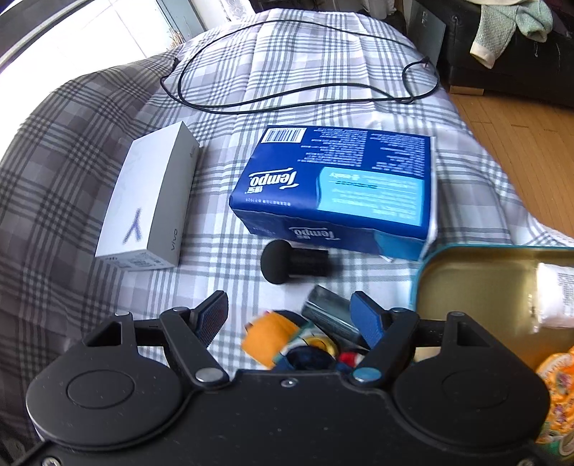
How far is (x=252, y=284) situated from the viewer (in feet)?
0.791

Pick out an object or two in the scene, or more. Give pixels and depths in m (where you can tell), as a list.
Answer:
- black foam-headed attachment (287, 265): 0.212 m
- plaid bed sheet (251, 118): 0.339 m
- blue Tempo tissue pack (334, 186): 0.189 m
- open tin (484, 280): 0.179 m
- white phone box (147, 201): 0.255 m
- black cable (305, 101)

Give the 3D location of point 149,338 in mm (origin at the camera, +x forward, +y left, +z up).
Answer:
(81, 50, -37)

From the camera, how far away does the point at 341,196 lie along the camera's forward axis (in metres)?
0.185

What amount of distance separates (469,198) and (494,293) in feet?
0.323

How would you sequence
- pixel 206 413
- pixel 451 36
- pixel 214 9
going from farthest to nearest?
1. pixel 214 9
2. pixel 451 36
3. pixel 206 413

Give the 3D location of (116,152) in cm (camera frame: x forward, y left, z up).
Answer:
(32.1, 25.3, 11.9)

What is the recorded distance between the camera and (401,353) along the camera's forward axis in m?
0.065

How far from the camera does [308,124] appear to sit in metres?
0.304

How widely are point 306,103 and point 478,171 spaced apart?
223 millimetres

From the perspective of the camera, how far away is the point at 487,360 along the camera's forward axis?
0.167 ft

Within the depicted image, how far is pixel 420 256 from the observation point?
189mm

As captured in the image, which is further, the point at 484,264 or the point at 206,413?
the point at 484,264

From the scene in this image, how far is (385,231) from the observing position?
6.81 inches

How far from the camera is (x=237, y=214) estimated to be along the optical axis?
224 mm

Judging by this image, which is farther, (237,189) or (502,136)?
(502,136)

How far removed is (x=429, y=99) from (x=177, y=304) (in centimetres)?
39.0

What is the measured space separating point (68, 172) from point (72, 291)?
151 mm
